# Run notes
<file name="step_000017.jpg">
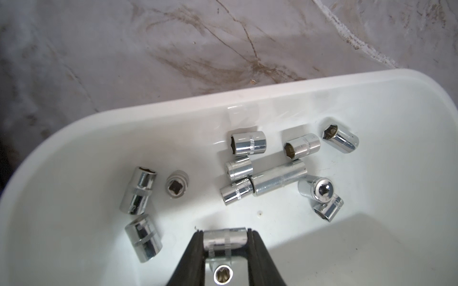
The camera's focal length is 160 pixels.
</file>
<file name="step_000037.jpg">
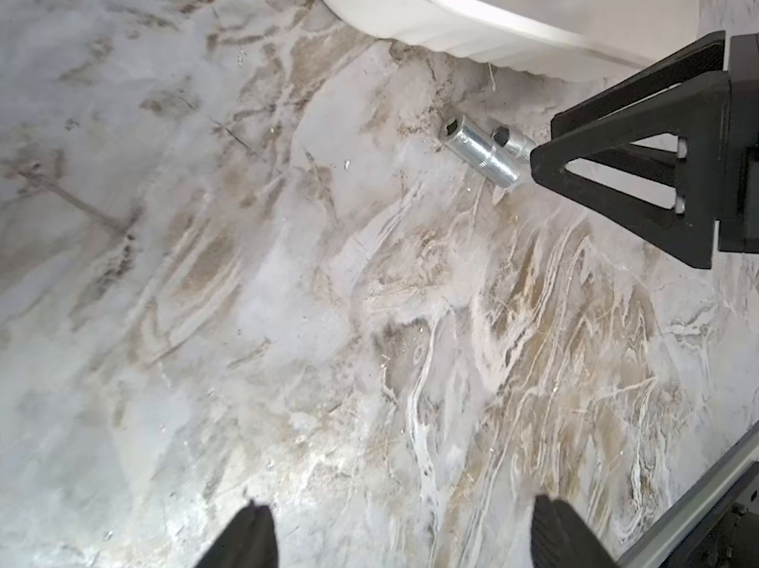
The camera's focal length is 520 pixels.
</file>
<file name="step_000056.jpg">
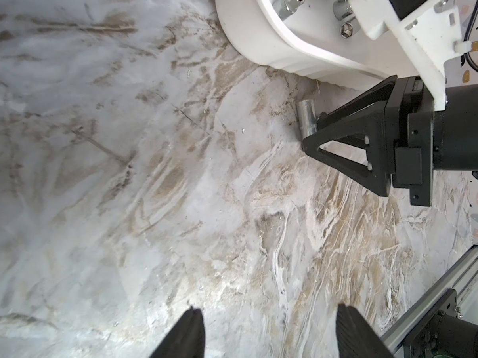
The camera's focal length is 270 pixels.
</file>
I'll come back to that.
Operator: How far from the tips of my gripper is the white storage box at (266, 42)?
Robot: 6.3 inches.
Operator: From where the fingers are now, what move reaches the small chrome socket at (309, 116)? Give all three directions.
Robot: Right: 1.4 inches, up: 0.6 inches and forward: 7.3 inches.
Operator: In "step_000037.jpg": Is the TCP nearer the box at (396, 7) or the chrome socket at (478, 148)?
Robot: The box.
